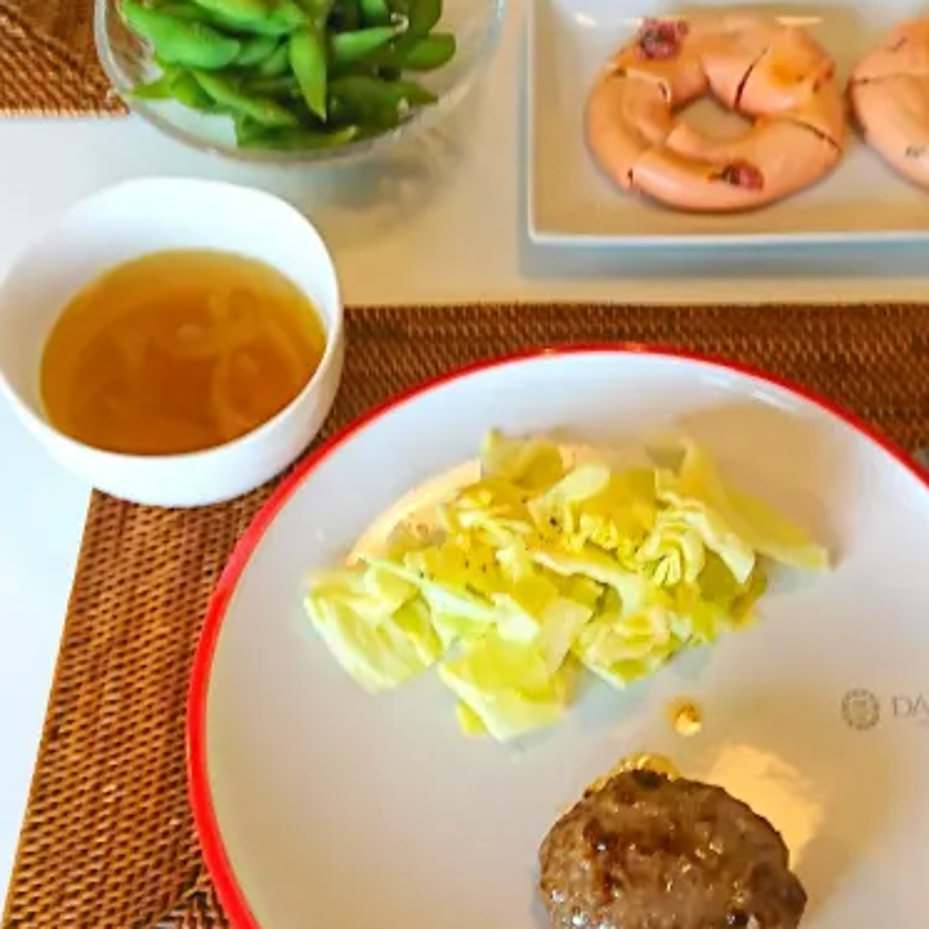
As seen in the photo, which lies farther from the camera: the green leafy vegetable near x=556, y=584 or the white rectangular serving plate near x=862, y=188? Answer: The white rectangular serving plate
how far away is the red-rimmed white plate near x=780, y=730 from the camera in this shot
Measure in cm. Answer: 58.9 centimeters
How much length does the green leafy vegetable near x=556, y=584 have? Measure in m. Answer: 0.161 meters
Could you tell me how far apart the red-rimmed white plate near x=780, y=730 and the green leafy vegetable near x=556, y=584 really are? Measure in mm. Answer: 88 millimeters
